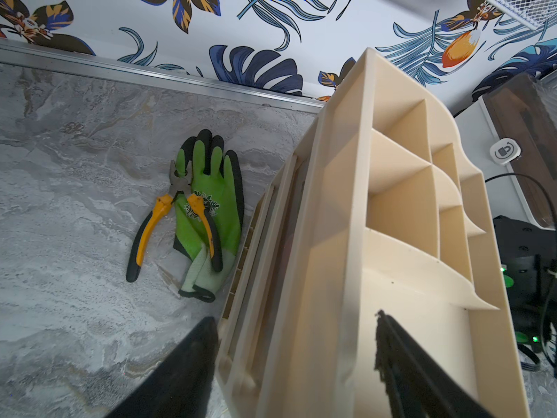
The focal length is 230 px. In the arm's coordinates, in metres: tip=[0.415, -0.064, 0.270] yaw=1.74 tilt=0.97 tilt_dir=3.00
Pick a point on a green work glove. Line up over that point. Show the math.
Green work glove: pixel (208, 202)
Where the gripper would land: (298, 329)
Error right in the picture ≈ -0.036 m
Error up in the picture ≈ 0.146 m
Picture right, in the arm's axes = (cos(yaw), sin(yaw)) = (cos(1.74), sin(1.74)) = (-0.168, 0.986)
Picture up, in the arm's axes = (-sin(yaw), cos(yaw)) = (-0.986, -0.168)
Move = error right * picture right + error up * picture up = -0.036 * (-0.168, 0.986) + 0.146 * (-0.986, -0.168) = (-0.138, -0.060) m
New position = tip + move = (0.415, -0.064) + (-0.138, -0.060) = (0.277, -0.124) m
Length of the move = sqrt((-0.138)^2 + (-0.060)^2) = 0.150 m
Lined up to begin with (within 0.02 m)? 0.150 >= 0.02, so no
